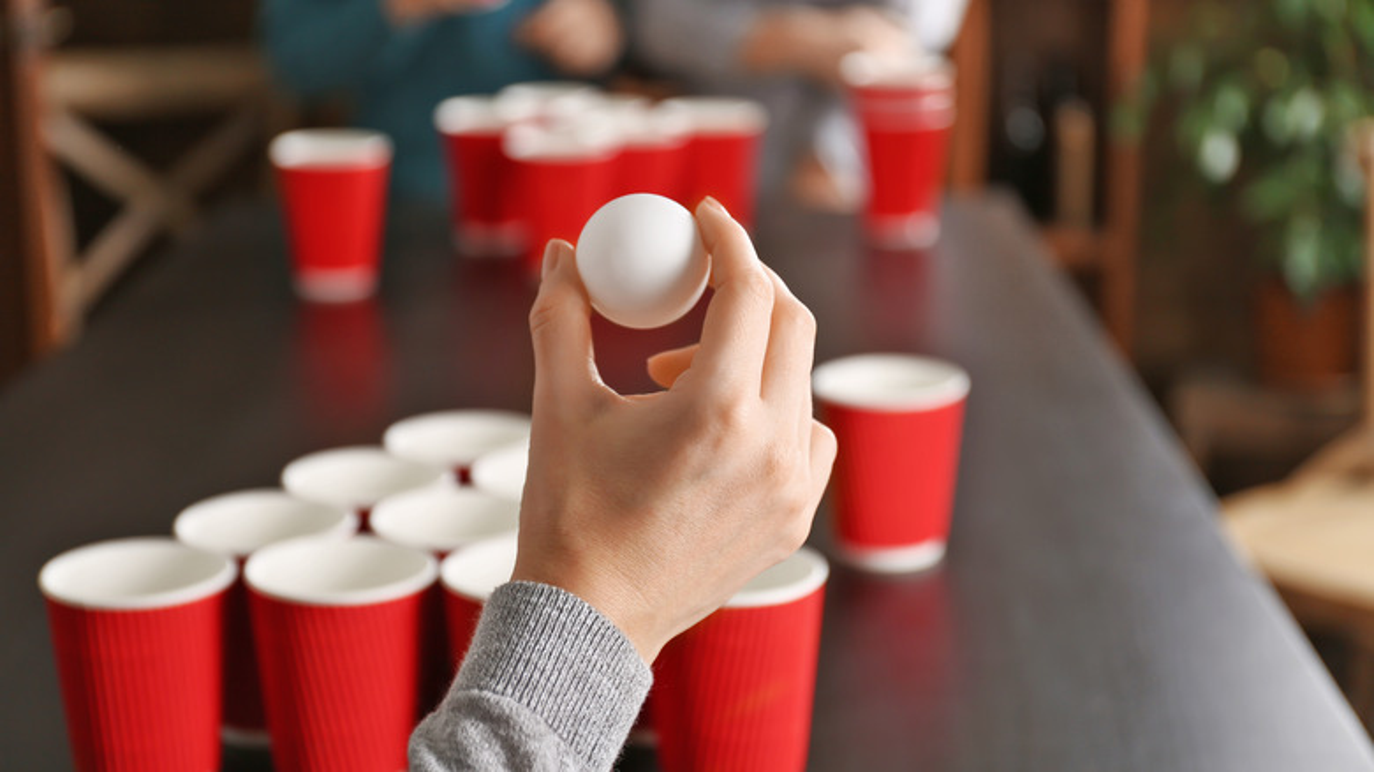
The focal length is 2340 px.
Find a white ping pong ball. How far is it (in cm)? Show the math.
Pixel: (642, 261)
Edges: (619, 198), (666, 323)
Apparent span = sqrt((666 - 619)^2 + (323 - 198)^2) = 134 px
Physical span ≈ 4.3 cm
Depth = focal length * physical span / apparent span = 2340 * 4.3 / 134 = 75.1 cm
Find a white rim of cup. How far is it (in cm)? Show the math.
Pixel: (134, 575)
Edges: (39, 579), (236, 570)
Apparent span = sqrt((236 - 39)^2 + (579 - 570)^2) = 197 px
Physical span ≈ 7.4 cm
Depth = focal length * physical span / apparent span = 2340 * 7.4 / 197 = 87.9 cm
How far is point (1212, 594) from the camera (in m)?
0.99
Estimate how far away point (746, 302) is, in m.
0.72
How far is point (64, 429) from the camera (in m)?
1.22
